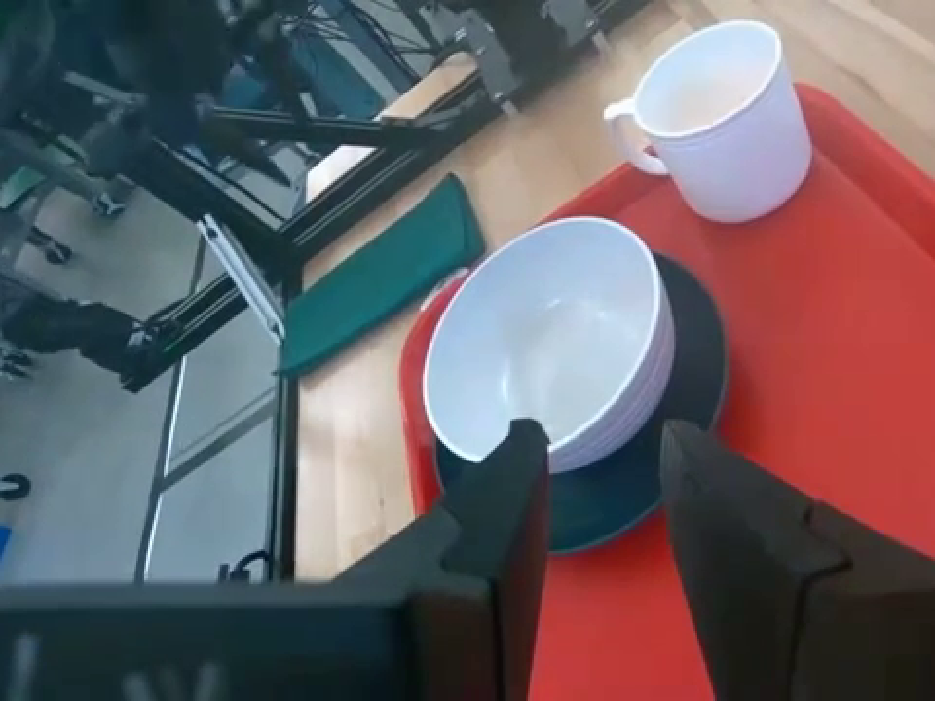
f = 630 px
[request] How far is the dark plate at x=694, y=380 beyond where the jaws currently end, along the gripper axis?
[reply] 20.8 centimeters
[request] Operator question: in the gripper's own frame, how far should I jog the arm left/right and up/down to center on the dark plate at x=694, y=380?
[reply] right: 6.1 centimeters; down: 7.5 centimeters
